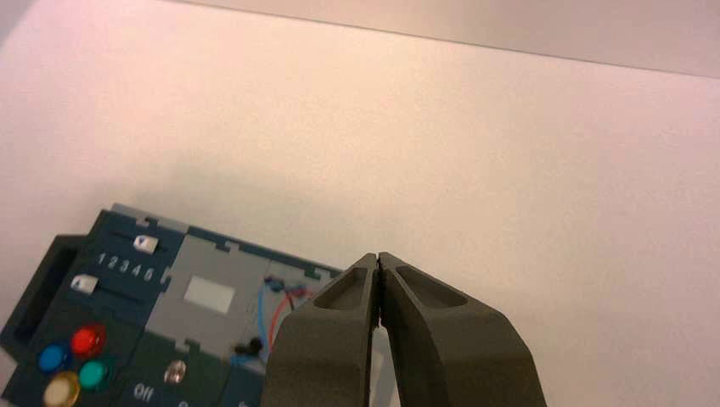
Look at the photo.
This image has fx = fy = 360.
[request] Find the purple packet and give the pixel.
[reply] not in frame
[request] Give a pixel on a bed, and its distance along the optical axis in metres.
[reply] not in view
[request] How far does the camera sit from the box @ <182, 314>? No need to be exact.
[reply] around 0.34 m
